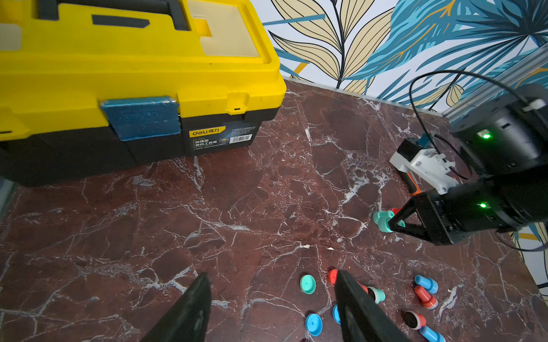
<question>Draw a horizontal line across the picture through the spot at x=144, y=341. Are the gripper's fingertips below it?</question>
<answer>No.</answer>
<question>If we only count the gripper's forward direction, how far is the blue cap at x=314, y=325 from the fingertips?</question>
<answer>About 10.5 cm, forward only.</answer>
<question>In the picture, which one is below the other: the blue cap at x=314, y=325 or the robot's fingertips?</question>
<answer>The blue cap at x=314, y=325 appears below the robot's fingertips in the picture.</answer>
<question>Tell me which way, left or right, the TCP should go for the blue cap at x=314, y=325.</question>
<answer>Right, judging by the image.</answer>
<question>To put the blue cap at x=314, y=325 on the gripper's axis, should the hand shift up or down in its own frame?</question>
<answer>Go down.</answer>
